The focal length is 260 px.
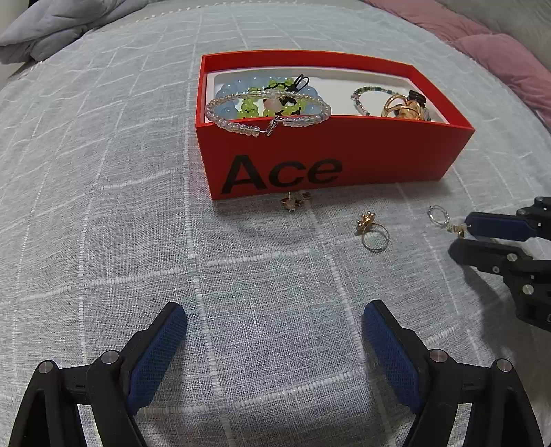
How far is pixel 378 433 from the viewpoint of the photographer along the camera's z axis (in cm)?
8.9

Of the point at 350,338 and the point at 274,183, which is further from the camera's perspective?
the point at 274,183

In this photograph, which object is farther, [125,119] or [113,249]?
[125,119]

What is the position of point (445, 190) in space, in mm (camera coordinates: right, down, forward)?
(134, -33, 173)

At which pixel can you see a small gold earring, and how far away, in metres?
[293, 201], 0.154 metres

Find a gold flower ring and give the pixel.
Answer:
[373,232]

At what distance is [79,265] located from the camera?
0.121 m

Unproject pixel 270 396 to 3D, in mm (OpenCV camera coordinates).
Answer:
(-3, 74, 99)

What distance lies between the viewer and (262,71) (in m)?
0.163

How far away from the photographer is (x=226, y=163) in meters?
0.130

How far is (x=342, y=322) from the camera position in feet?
0.393

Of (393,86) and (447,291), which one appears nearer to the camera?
(447,291)

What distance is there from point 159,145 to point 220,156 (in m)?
0.084

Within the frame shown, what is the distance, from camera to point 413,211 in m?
0.159

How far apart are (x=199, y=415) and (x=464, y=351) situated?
14.7cm

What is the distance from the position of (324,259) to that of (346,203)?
43 mm

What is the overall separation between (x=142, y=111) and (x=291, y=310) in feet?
0.712

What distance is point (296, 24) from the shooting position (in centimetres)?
38.6

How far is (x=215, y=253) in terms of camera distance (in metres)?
0.134

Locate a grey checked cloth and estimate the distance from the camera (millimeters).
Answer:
(103, 206), 144 millimeters
